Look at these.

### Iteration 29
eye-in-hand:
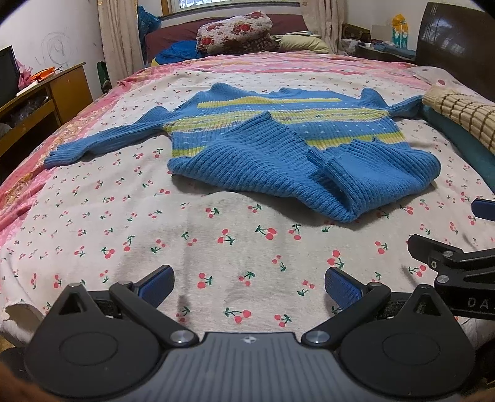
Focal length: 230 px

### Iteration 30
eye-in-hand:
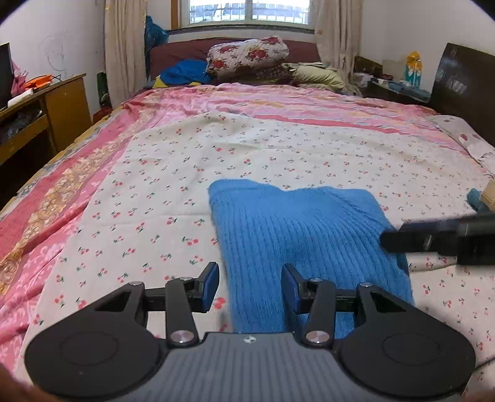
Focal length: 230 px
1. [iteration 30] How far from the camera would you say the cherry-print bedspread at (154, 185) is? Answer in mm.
367 millimeters.
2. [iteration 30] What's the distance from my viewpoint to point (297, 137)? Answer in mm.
530 millimeters.
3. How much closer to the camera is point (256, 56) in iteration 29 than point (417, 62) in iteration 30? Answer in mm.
306 millimeters.
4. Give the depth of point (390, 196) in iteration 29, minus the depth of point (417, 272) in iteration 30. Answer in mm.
-47 millimeters.
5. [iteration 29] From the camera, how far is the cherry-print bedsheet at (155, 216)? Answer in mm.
219 millimeters.
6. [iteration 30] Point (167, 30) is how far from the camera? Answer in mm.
1627 millimeters.
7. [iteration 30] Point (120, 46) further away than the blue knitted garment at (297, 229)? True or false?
True.
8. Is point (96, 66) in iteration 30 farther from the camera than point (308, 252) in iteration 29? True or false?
True.
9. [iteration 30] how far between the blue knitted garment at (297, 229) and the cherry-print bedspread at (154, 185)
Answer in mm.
270 millimeters.
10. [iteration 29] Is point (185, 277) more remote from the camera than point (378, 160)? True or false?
False.
